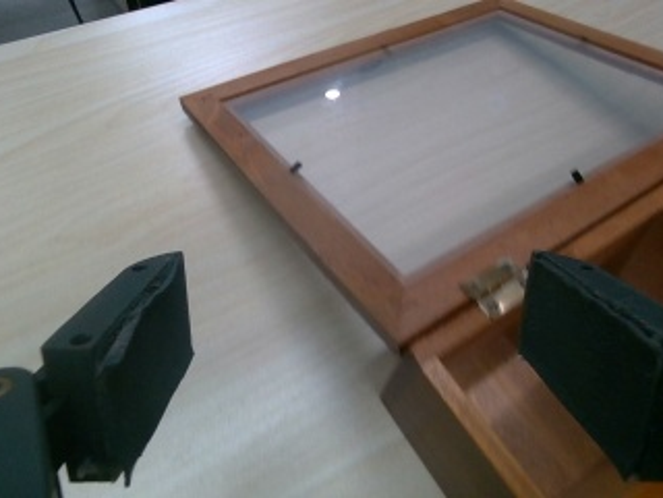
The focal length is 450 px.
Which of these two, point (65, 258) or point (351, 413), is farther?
point (65, 258)

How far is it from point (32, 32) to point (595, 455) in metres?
1.600

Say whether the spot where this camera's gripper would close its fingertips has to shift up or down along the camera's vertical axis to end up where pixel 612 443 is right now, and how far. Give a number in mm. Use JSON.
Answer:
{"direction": "down", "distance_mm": 23}

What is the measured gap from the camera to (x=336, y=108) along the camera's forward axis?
0.926 ft

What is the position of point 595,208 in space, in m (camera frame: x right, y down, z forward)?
(0.107, -0.016, 0.186)

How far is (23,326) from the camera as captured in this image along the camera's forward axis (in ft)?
0.608

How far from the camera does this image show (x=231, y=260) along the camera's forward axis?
0.214m

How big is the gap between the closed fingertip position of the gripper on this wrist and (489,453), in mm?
65

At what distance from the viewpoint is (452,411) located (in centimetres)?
13.3

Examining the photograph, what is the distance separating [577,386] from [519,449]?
0.373ft

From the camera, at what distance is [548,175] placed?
0.265m

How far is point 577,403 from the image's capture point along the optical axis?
0.081 metres

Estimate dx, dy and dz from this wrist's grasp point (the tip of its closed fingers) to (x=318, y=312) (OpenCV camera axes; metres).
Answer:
(-0.011, 0.021, 0.089)

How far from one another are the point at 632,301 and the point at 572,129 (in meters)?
0.254

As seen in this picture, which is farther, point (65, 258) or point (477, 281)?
point (65, 258)

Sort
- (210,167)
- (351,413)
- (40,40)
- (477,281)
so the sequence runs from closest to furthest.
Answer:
(477,281) < (351,413) < (210,167) < (40,40)

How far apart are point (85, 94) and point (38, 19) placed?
4.499 feet

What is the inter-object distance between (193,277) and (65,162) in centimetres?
10.7

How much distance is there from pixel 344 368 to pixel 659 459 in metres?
0.130

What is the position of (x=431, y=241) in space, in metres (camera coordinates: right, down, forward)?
(0.050, -0.004, 0.230)

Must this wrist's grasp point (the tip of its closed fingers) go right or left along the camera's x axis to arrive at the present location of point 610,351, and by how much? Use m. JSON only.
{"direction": "right", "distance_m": 0.040}

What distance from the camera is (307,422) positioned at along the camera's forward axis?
0.577 feet

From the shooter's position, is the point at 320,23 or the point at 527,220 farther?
the point at 320,23

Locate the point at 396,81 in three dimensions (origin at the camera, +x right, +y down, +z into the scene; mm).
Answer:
(43, -112, 303)

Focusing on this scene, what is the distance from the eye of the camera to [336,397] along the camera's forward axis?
0.598 feet

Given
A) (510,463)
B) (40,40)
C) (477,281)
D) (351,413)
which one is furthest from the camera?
(40,40)

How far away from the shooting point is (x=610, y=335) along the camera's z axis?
7.3 centimetres
